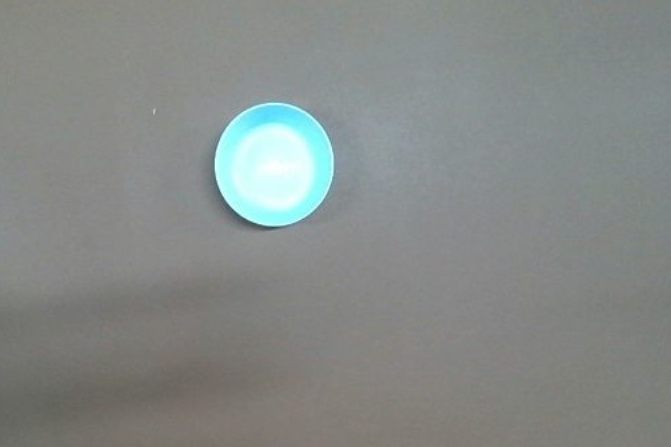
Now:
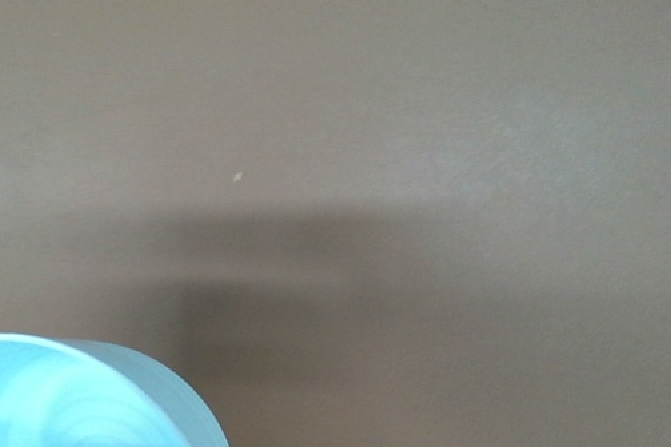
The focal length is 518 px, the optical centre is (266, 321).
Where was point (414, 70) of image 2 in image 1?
[258, 34]
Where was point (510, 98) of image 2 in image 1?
[314, 46]
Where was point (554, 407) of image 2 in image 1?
[372, 226]
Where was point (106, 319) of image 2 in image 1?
[76, 225]
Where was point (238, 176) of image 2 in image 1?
[153, 111]
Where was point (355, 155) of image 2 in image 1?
[232, 88]
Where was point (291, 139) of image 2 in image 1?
[190, 83]
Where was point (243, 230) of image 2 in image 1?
[167, 146]
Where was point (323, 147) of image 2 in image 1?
[211, 86]
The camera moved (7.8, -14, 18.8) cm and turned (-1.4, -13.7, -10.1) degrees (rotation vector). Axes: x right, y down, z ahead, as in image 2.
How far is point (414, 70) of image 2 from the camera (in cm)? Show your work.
Match in image 1: (258, 34)
Lens distortion: small
Corrected for the turn = (258, 34) rotated by (1.4, 13.7, 10.1) degrees = (439, 20)
Shift in y = 20 − 70 = -50 px
Pixels from centre = 20 − 321 = -301 px
Depth = (focal length × move down − pixels from centre × move ahead) ÷ shift = (518 × (-14) − (-301) × 18.8) ÷ (-50) = (-7252 − (-5658.8)) ÷ (-50) = -1593.2 ÷ (-50) = 31.9 cm
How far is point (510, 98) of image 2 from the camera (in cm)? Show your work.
Match in image 1: (314, 46)
Lens distortion: small
Corrected for the turn = (314, 46) rotated by (1.4, 13.7, 10.1) degrees = (499, 36)
Shift in y = 36 − 98 = -62 px
Pixels from centre = 36 − 321 = -285 px
Depth = (focal length × move down − pixels from centre × move ahead) ÷ shift = (518 × (-14) − (-285) × 18.8) ÷ (-62) = (-7252 − (-5358)) ÷ (-62) = -1894 ÷ (-62) = 30.5 cm
